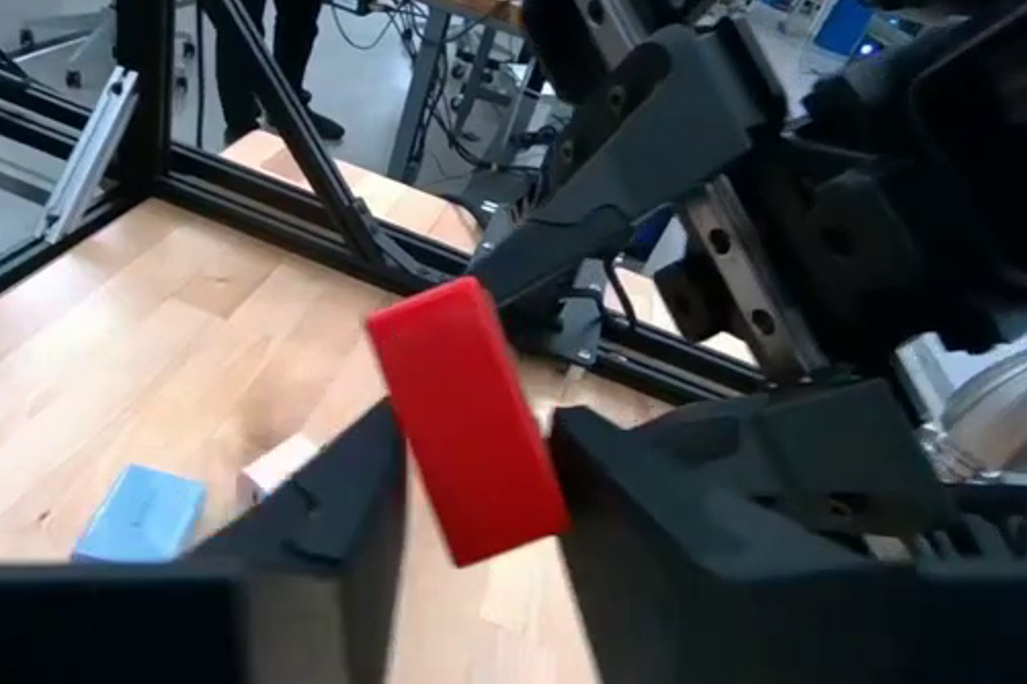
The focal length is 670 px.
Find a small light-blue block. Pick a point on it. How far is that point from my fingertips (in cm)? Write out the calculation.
Where the fingertips would meet: at (485, 424), depth ≈ 10.9 cm
Small light-blue block: at (144, 521), depth ≈ 32.9 cm
Ahead = object depth - fingertip depth = 32.9 - 10.9 = 22.0 cm
Right of the fingertips ≈ -14.8 cm
Down from the fingertips ≈ 8.6 cm
Total distance = √(ahead² + right² + down²) = √(22.0² + (-14.8)² + 8.6²) = 27.9 cm
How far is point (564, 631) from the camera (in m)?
0.370
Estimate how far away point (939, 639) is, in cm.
3.6
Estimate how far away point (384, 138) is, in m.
2.571
